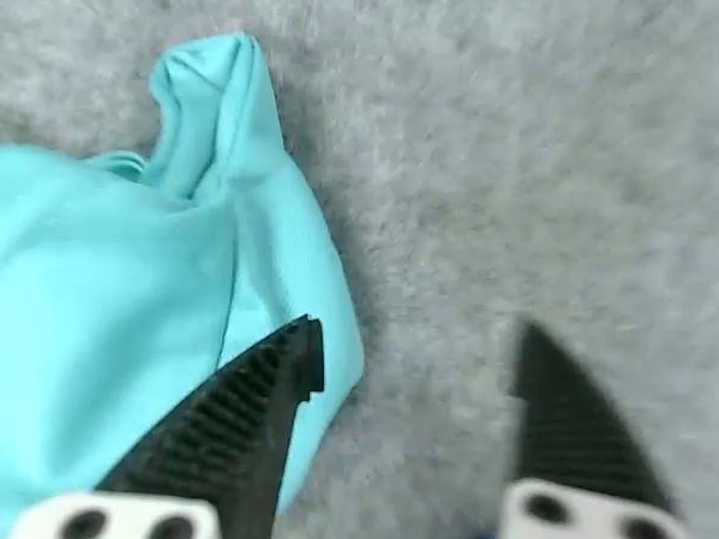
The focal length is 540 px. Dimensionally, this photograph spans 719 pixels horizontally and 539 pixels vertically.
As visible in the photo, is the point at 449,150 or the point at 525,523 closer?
the point at 525,523

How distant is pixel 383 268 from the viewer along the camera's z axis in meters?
0.182

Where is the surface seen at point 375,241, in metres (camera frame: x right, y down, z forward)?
(0.005, -0.009, 0.180)

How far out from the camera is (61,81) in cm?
16.3

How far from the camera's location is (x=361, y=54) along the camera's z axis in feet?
0.563

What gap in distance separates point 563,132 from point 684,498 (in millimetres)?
142

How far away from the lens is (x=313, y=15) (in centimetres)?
16.9

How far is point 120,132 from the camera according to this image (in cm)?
16.7

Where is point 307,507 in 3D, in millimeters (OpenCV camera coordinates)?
(-18, 81, 188)

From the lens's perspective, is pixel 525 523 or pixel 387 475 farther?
pixel 387 475

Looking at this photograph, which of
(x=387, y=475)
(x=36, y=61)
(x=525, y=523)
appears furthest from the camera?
(x=387, y=475)

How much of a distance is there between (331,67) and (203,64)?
41 millimetres

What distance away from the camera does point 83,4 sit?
161 millimetres

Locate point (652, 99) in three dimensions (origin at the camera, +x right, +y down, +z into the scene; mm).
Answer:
(97, -57, 181)

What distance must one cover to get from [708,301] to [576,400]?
12.6 cm

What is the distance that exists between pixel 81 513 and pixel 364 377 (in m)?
0.118

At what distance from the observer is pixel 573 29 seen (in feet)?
0.575

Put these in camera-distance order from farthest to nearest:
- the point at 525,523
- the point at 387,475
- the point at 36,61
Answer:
the point at 387,475 > the point at 36,61 > the point at 525,523

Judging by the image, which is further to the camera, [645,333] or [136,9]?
[645,333]

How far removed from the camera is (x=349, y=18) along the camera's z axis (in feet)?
0.557

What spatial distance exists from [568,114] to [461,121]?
0.117ft

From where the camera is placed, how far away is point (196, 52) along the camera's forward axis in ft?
0.500

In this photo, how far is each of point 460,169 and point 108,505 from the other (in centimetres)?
14.0
